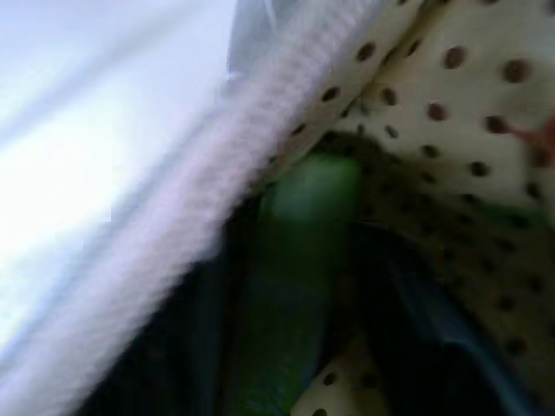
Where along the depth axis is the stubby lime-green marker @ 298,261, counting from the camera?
It's roughly 8.0 cm from the lens.

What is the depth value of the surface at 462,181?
I'd say 7.0 cm.

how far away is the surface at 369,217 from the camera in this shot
Approximately 8.8 cm.

